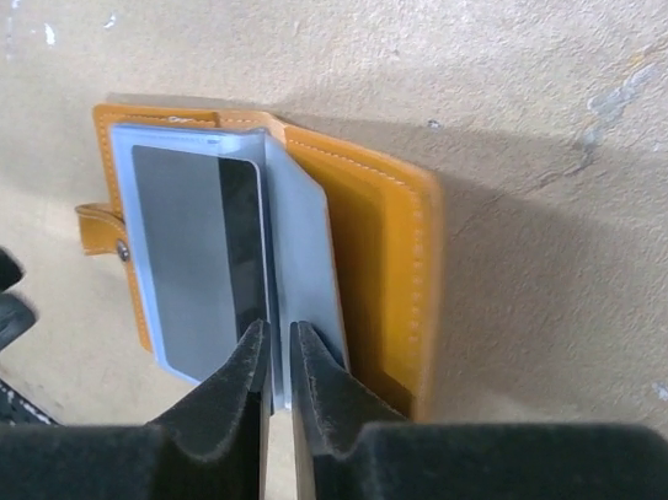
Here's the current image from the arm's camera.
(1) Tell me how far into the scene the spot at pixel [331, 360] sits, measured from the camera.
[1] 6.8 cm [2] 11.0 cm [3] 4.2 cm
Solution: [2]
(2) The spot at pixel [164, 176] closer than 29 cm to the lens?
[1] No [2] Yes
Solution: [2]
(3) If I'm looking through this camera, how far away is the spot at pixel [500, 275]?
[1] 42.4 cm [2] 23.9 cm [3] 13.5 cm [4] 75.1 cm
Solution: [3]
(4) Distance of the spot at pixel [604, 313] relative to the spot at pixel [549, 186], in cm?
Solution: 3.2 cm
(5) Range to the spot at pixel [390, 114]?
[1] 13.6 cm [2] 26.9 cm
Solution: [1]
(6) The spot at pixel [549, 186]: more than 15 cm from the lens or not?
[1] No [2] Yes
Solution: [1]
